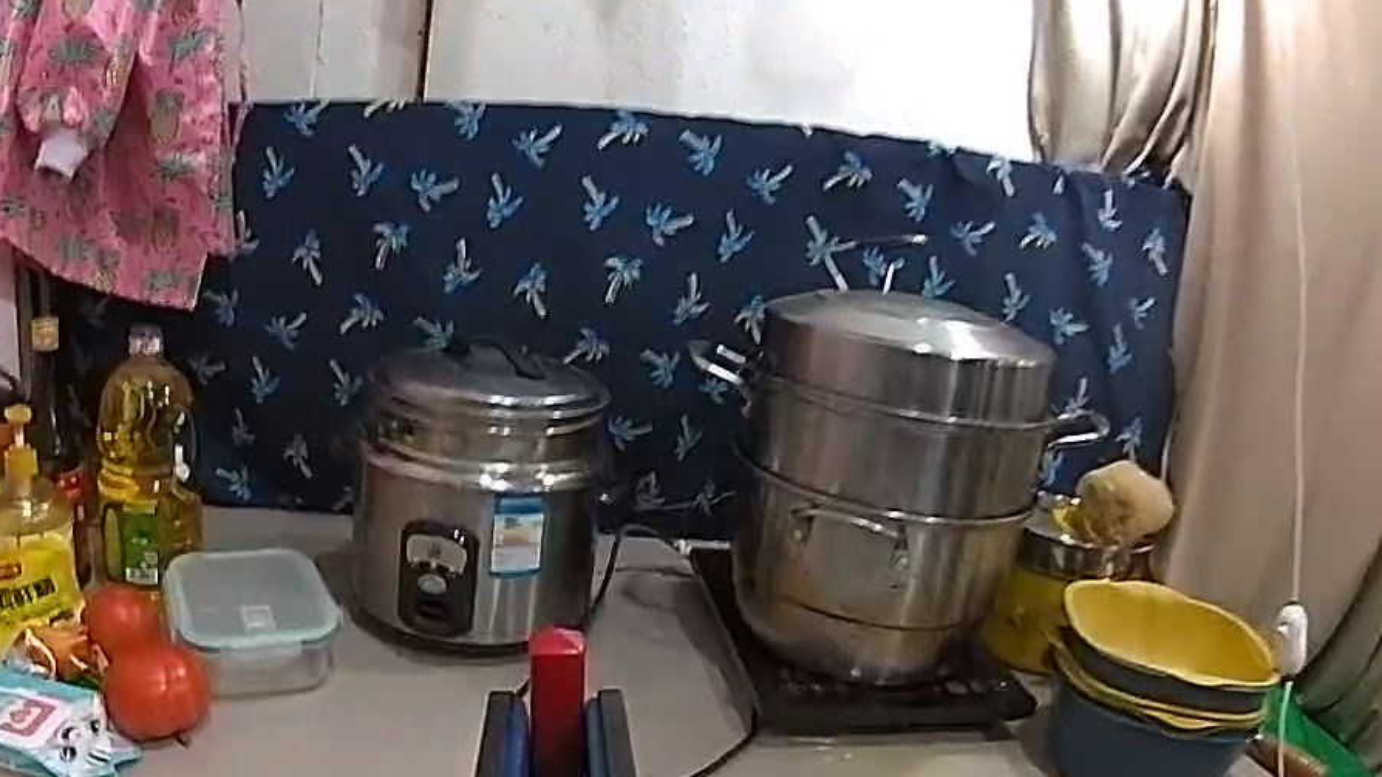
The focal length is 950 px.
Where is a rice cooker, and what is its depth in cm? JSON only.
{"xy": [479, 439], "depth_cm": 83.5}
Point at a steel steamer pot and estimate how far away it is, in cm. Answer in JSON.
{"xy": [902, 419], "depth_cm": 72.7}
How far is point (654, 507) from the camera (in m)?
1.20
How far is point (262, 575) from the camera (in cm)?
86.3
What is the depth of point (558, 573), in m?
0.90
